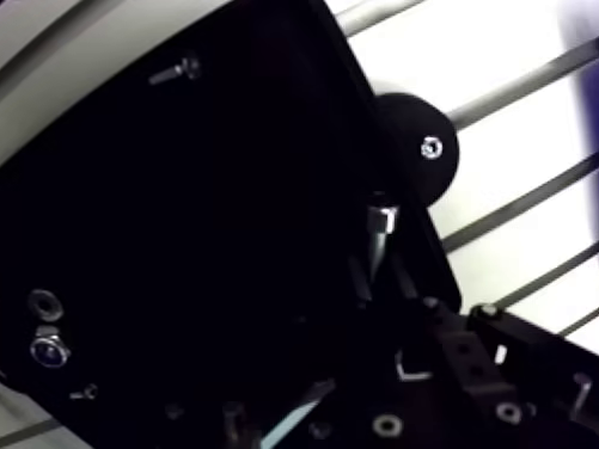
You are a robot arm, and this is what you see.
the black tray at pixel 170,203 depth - 6.3 inches
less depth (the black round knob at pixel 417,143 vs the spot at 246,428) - The spot at 246,428
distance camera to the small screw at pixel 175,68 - 5.2 inches
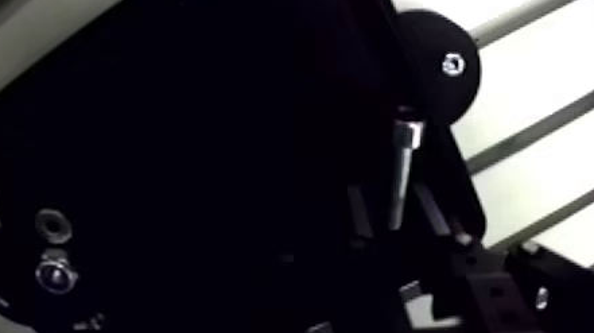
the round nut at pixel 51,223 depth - 7.8 inches
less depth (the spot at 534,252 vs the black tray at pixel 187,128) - The spot at 534,252
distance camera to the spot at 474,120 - 7.7 inches
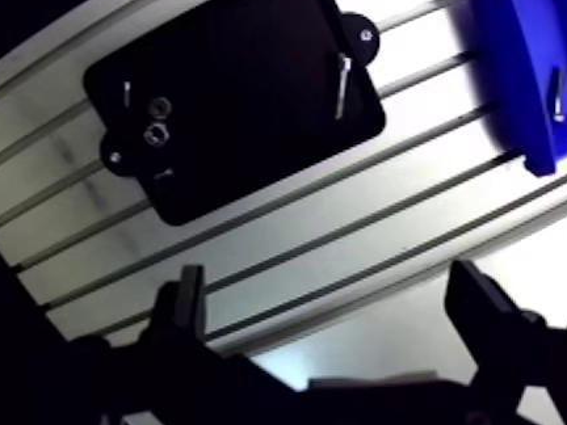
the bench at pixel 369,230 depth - 17.5 inches
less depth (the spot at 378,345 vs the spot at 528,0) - The spot at 528,0
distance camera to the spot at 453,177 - 17.1 inches
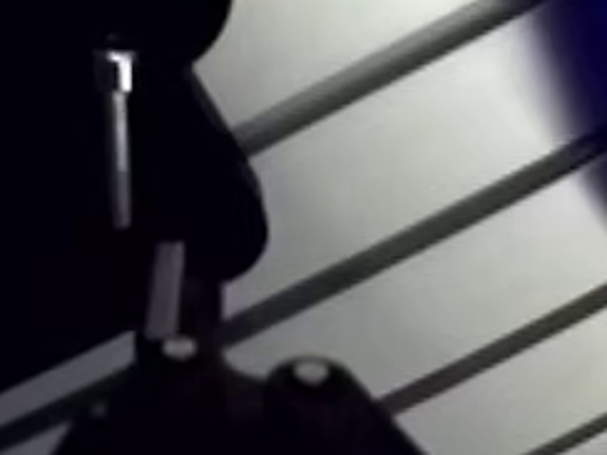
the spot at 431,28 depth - 9.8 inches
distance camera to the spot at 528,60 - 9.8 inches
